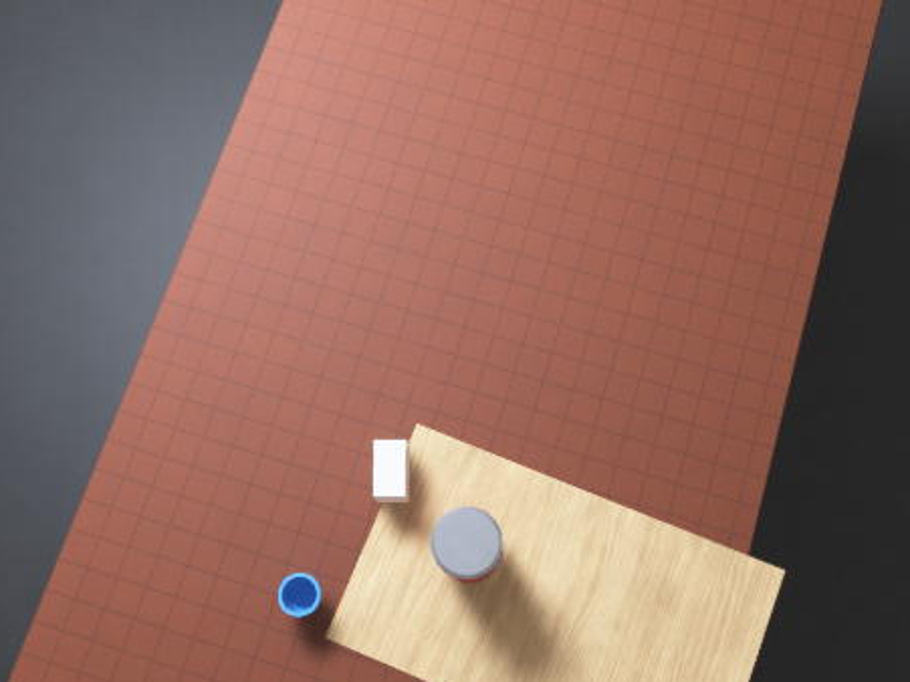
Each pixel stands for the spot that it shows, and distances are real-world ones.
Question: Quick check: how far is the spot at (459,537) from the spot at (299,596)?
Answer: 0.217 metres

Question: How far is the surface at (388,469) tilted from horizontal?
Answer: 0°

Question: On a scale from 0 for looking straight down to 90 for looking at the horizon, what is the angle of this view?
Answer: 17°

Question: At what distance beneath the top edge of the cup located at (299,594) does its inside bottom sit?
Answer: 0.034 metres

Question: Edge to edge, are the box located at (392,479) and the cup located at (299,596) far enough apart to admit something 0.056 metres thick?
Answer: Yes

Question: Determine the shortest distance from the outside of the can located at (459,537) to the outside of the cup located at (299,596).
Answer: 0.130 metres

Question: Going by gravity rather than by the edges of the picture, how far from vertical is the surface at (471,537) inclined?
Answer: 90°

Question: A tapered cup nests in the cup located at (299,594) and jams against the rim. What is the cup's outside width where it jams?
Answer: 0.038 metres

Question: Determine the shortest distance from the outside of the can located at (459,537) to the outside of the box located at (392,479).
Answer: 0.051 metres

